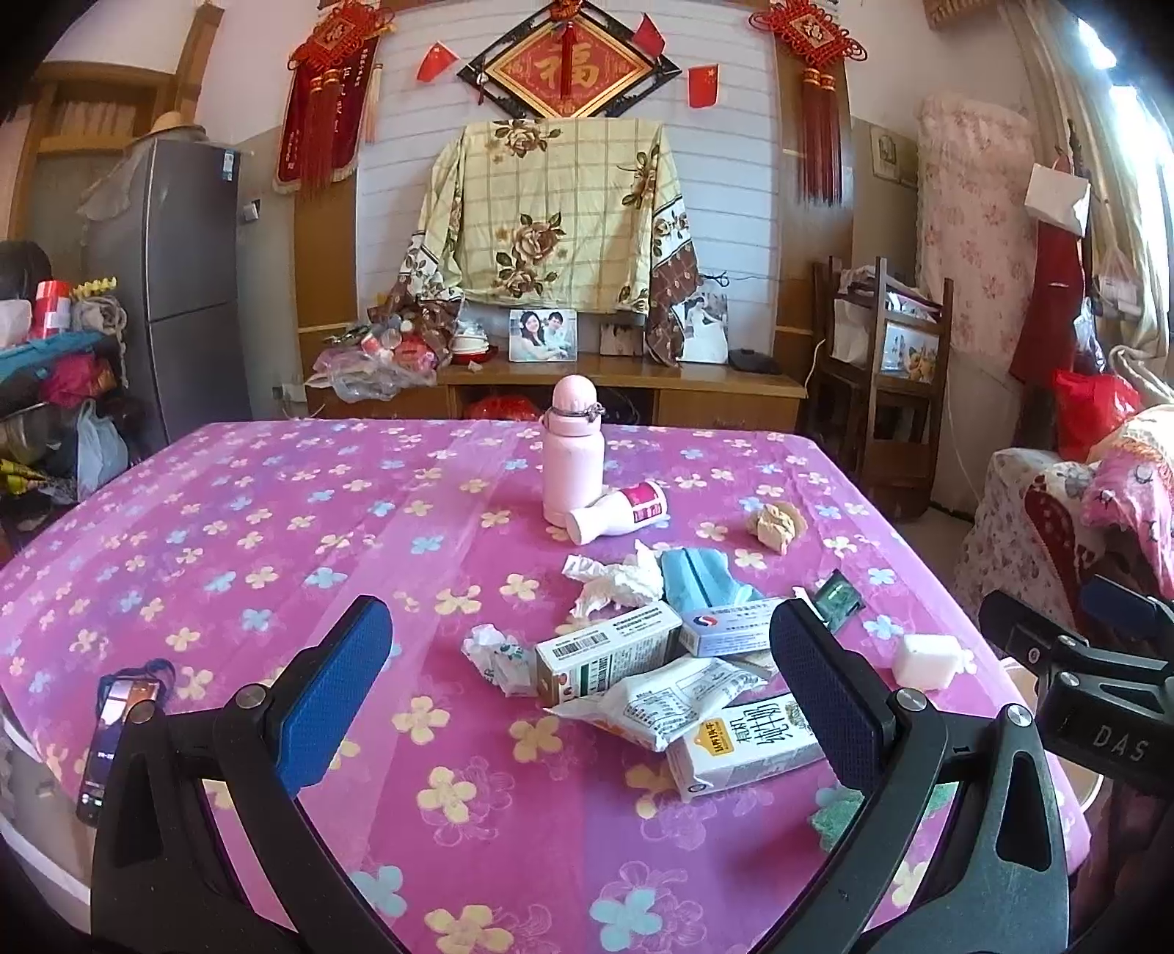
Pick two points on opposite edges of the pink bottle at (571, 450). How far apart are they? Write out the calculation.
True span ≈ 6.6 cm
Opposite edges: (542, 450), (603, 450)
Span in pixels = 603 - 542 = 61 px
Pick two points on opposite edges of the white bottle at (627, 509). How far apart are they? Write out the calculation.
True span ≈ 11.5 cm
Opposite edges: (567, 529), (664, 497)
Span in pixels = √((664 - 567)² + (529 - 497)²) = 102 px
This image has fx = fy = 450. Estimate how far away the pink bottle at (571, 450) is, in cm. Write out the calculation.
Distance = focal length × true span / span in pixels = 450 × 6.6 / 61 = 48.7 cm
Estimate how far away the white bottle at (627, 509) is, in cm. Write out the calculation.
Distance = focal length × true span / span in pixels = 450 × 11.5 / 102 = 50.7 cm
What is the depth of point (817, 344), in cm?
161.4
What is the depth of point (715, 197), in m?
1.48
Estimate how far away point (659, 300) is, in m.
1.43
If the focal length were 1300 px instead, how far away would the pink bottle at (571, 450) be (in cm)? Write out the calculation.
Distance = focal length × true span / span in pixels = 1300 × 6.6 / 61 = 140.7 cm
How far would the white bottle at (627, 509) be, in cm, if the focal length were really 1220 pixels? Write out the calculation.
Distance = focal length × true span / span in pixels = 1220 × 11.5 / 102 = 137.5 cm
